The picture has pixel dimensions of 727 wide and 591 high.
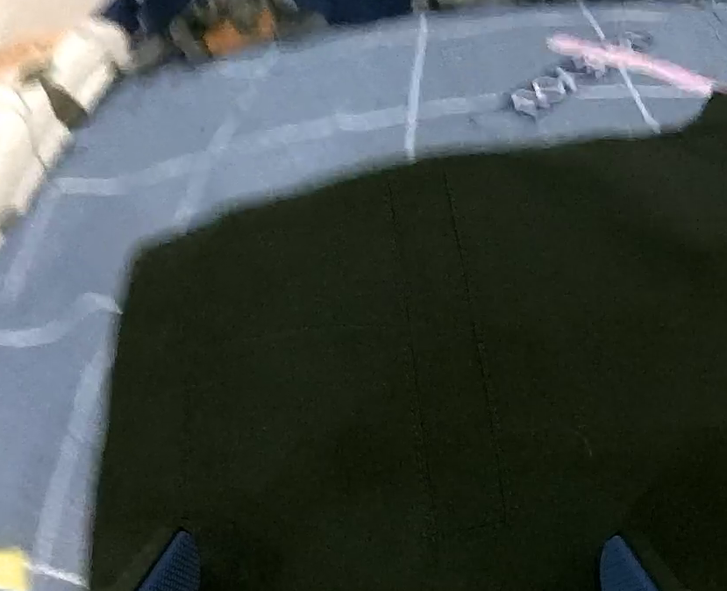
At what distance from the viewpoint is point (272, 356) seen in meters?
0.154

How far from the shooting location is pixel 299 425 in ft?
0.456

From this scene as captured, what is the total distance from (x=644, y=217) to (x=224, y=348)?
0.460ft

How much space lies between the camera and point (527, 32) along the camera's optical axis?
331mm

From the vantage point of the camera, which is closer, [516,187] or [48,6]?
[516,187]

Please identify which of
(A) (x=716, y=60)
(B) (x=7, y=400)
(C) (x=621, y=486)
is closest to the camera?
(C) (x=621, y=486)

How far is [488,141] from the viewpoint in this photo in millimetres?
252

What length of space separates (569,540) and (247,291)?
119 mm

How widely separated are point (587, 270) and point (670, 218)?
1.64 inches

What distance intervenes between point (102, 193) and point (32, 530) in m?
0.229

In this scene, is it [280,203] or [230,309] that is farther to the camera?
[280,203]

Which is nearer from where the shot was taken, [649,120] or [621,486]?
[621,486]

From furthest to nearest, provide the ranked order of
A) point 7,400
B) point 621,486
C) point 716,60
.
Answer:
point 716,60, point 7,400, point 621,486

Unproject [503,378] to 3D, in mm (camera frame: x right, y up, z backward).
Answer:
(36, -21, -136)

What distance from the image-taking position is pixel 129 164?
342 millimetres

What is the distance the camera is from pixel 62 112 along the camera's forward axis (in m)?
0.430

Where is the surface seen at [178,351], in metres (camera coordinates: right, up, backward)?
(-0.059, -0.016, -0.164)

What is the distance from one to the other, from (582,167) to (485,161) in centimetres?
3.5

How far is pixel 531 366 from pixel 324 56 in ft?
1.058

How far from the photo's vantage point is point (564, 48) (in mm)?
305

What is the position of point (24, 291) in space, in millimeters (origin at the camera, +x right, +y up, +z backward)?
(-202, 10, -276)

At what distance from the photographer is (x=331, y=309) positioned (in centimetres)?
15.7

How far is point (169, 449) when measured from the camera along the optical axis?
145mm
